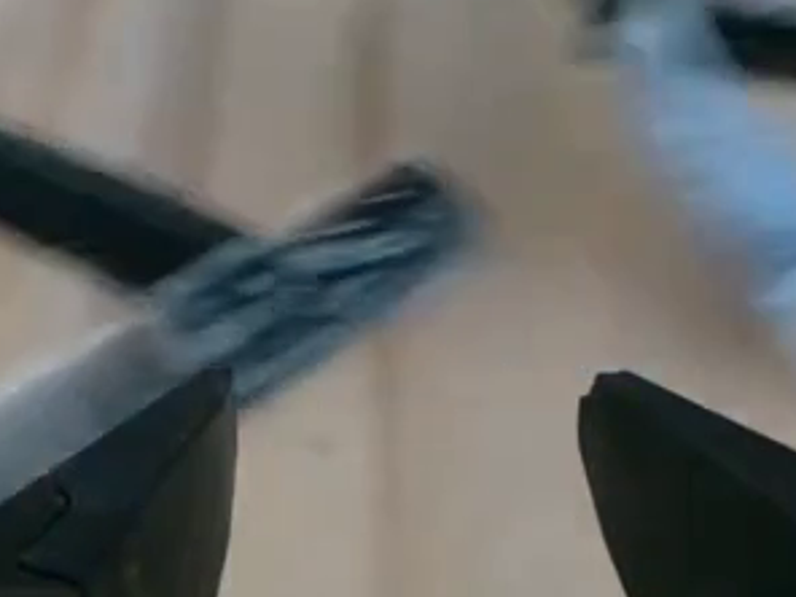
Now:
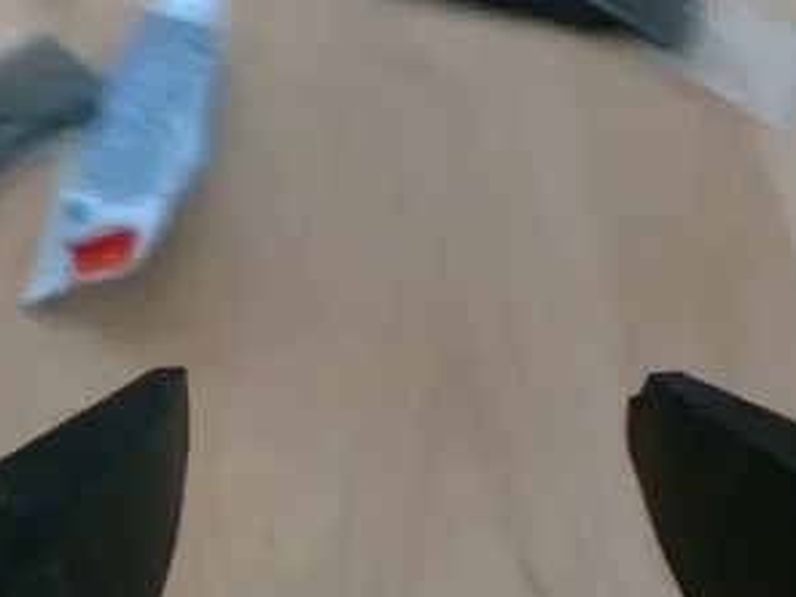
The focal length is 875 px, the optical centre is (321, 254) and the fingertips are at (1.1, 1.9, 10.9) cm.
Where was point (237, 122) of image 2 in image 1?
[624, 248]
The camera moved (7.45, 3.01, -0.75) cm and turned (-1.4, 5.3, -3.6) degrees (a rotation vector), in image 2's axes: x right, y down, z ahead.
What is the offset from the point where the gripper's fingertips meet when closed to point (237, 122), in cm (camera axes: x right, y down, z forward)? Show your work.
Match in image 1: (624, 248)
Lens distortion: small
Without the rotation = (624, 248) rotated by (1.4, -5.3, 3.6) degrees = (536, 243)
Parallax in x = 536 - 237 = 299 px
Pixels from centre = 536 - 321 = 215 px
Depth = (focal length * move right - pixels from centre * move ahead) / parallax = (875 * 7.45 - 215 * (-0.75)) / 299 = (6518.75 - (-161.25)) / 299 = 6680 / 299 = 22.3 cm
Right of the camera = (x - centre x) * depth / focal length = (237 - 321) * 22.3 / 875 = -2.1 cm
Down from the camera = (y - centre y) * depth / focal length = (122 - 254) * 22.3 / 875 = -3.4 cm
Offset = (right, down, depth) - fingertips = (-2.1, -3.4, 22.3) - (1.1, 1.9, 10.9) = (-3.2, -5.3, 11.4) cm
Is that point where the fingertips would close? no
